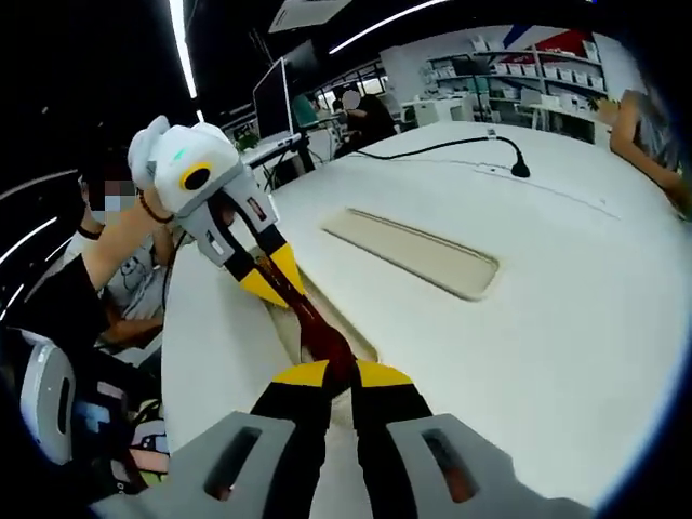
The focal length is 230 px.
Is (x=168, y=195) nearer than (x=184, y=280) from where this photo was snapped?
Yes

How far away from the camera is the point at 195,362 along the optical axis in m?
0.190

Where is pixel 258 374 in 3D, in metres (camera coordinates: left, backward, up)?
(0.070, -0.164, -0.096)

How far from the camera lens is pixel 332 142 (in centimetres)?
192.9

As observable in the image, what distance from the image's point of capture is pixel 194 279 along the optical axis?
342mm

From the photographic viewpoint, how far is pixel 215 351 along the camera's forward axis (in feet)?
0.642

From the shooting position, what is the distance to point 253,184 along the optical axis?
7.54 inches

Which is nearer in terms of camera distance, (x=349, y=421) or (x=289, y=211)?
(x=349, y=421)

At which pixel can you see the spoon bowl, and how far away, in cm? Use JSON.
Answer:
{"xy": [331, 348], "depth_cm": 14.9}

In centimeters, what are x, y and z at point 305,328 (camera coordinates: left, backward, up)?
(3.0, -17.4, -5.5)

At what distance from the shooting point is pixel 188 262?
41.8cm

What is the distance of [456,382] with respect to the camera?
117 millimetres

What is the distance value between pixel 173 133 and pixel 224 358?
0.674 ft

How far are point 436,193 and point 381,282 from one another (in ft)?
0.624

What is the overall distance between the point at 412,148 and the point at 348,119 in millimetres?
1957

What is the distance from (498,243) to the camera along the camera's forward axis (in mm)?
194

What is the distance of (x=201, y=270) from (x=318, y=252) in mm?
242

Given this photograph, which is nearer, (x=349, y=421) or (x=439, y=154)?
(x=349, y=421)

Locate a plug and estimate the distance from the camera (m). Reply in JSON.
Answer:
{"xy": [519, 170], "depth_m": 0.276}
